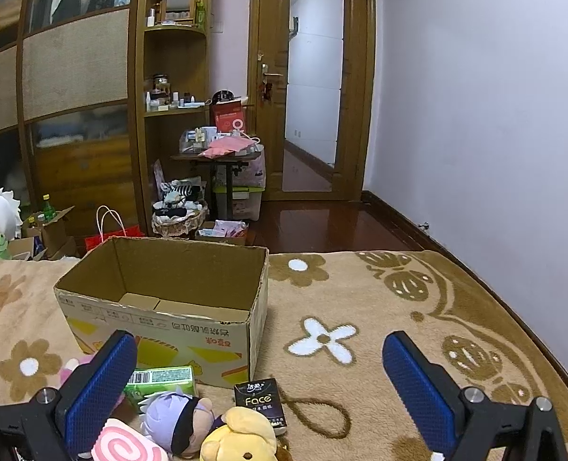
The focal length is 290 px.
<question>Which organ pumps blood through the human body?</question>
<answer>The heart pumps blood through the human body.</answer>
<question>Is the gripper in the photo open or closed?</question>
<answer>The gripper is open.</answer>
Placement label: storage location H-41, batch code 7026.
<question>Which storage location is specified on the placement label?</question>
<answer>The specified storage location is H-41.</answer>
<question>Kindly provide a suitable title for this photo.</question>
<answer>An Open Carton and Soft Toys on a Patterned Blanket.</answer>
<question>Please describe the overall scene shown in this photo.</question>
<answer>The photo shows a domestic room in which an empty cardboard box rests on a brown, flower-patterned blanket, with several soft toys and small packages in front of it. Behind it are shelves holding assorted items, a small table and a wooden-framed door. A plain, pale wall extends along the right side.</answer>
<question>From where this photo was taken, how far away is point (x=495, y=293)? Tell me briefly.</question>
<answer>Estimated at 106.1 centimetres.</answer>
